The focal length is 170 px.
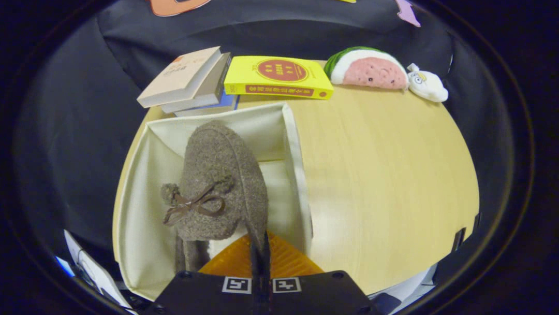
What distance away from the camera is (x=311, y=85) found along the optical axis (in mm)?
355

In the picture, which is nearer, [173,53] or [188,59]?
[188,59]

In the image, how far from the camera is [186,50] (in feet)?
1.56

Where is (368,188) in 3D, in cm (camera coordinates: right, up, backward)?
(16.7, -6.4, -27.4)

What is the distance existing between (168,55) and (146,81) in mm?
212

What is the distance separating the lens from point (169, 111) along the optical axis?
33.7 centimetres

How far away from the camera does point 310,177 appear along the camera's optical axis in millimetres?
285

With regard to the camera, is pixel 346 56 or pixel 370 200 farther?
pixel 346 56

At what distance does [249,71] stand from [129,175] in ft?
1.21

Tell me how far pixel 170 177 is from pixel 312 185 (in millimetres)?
229

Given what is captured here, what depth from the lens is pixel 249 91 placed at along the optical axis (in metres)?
0.36

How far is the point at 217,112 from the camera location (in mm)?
360

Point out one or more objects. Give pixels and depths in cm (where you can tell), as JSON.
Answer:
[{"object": "yellow book", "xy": [279, 77], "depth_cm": 35.7}, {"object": "watermelon plush", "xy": [369, 70], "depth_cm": 34.9}, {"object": "grey-brown fuzzy shoe", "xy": [219, 178]}, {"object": "wooden table", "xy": [385, 178], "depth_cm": 28.3}, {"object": "open cream fabric storage box", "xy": [147, 215], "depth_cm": 14.2}, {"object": "small white plush", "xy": [427, 86]}]

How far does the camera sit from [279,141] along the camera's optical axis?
0.22m

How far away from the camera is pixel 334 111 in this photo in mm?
375

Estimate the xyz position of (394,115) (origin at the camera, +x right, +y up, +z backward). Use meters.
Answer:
(0.325, 0.136, -0.372)

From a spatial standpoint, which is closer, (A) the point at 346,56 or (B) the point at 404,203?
(B) the point at 404,203

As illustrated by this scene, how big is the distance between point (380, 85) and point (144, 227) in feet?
2.09
